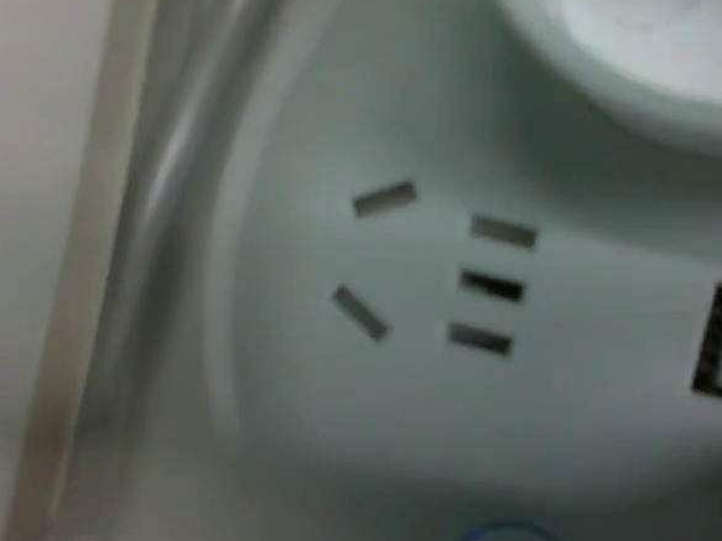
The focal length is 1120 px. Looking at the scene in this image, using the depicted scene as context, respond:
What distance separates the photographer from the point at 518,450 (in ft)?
0.415

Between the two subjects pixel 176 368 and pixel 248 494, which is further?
pixel 176 368

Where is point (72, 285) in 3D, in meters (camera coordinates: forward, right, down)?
(0.132, -0.032, 0.002)

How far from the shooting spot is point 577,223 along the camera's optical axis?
4.80 inches

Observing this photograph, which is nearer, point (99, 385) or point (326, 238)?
point (326, 238)

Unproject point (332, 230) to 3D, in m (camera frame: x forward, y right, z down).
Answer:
(0.129, -0.003, -0.005)

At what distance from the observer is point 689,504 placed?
0.123m

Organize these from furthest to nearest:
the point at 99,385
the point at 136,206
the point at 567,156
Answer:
the point at 99,385
the point at 136,206
the point at 567,156

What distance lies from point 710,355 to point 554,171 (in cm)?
2.7

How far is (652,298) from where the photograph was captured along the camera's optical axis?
0.121m

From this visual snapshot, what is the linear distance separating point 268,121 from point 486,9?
0.028 meters

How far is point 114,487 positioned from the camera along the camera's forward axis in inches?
6.83

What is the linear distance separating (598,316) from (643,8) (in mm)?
35

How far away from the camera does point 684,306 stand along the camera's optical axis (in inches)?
4.73

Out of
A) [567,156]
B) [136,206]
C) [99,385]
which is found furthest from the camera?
[99,385]

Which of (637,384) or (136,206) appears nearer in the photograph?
(637,384)

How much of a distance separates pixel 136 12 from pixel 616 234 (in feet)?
0.196

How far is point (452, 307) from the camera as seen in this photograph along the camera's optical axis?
0.127m

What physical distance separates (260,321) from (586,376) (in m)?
0.039

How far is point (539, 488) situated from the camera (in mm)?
127

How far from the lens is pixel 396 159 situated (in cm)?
12.7

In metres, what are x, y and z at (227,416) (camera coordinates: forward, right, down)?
(0.138, -0.016, 0.018)

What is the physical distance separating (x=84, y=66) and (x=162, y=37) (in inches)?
0.79
